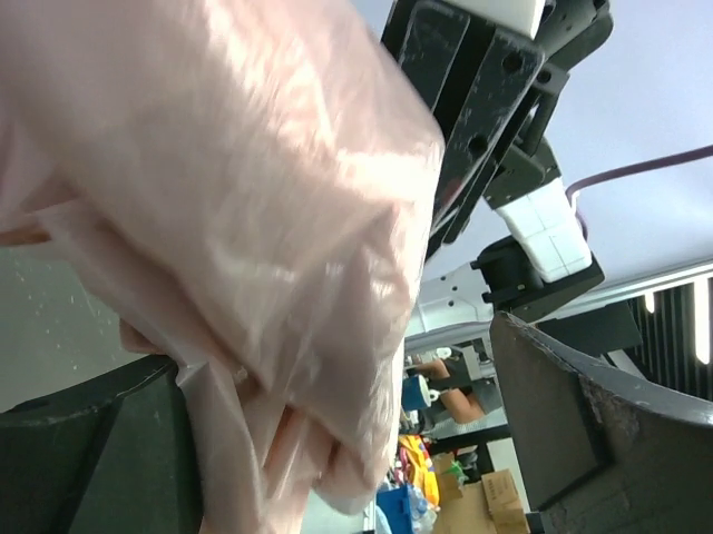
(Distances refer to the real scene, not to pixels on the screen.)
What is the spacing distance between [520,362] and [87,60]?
0.115 m

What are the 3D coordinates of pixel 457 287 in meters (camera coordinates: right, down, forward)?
(0.116, 0.024, 0.531)

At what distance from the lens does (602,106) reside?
70.9cm

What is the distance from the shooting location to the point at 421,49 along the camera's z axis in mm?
164

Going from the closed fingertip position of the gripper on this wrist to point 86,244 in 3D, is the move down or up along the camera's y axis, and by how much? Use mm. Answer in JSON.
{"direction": "up", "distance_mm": 24}

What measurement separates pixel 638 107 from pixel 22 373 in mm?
867

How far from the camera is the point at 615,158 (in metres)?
0.743

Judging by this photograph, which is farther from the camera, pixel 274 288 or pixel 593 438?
pixel 274 288

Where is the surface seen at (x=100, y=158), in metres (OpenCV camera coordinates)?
(-0.050, -0.021, 0.082)

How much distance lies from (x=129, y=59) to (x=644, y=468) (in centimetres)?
10.8

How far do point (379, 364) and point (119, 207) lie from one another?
67 millimetres

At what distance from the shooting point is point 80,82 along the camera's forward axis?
7.9 cm

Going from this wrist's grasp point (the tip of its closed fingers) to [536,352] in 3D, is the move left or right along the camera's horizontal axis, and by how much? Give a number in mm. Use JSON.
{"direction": "right", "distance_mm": 41}

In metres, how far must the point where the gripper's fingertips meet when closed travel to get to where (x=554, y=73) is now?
0.133

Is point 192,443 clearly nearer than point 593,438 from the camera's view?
No

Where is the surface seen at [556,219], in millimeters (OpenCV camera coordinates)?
(174, -43, 389)

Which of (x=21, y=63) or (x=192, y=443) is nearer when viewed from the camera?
(x=21, y=63)

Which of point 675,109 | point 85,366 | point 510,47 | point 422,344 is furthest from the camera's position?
point 422,344

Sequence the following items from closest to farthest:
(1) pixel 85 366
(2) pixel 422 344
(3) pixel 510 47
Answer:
(3) pixel 510 47 → (1) pixel 85 366 → (2) pixel 422 344

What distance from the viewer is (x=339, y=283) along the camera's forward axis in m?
0.100

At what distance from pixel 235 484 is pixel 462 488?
459.3 cm

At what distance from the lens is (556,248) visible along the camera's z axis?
426 mm

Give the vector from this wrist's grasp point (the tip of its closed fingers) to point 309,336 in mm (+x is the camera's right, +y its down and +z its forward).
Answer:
(-13, -3, -47)

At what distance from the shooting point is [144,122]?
0.267 ft

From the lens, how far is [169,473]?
8.8cm

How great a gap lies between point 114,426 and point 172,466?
26 mm

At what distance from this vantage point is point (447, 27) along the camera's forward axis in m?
0.161
